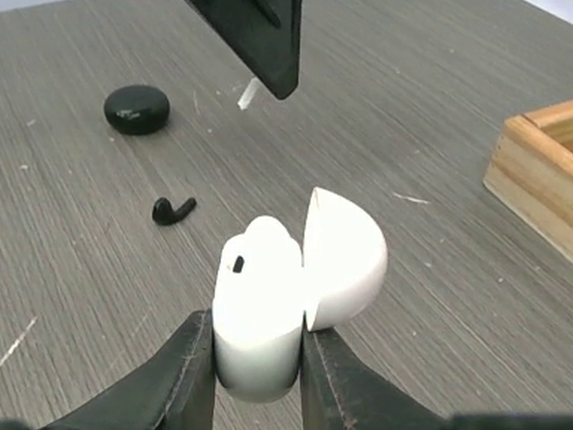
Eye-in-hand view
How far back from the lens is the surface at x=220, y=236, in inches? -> Looks like 14.2 in.
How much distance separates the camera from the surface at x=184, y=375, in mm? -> Depth: 99 mm.
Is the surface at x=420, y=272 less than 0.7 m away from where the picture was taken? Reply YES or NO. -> YES
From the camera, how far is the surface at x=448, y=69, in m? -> 0.535 m, roughly.
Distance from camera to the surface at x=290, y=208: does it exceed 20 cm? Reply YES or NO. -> YES
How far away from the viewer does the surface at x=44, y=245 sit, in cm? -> About 34.8 cm from the camera.
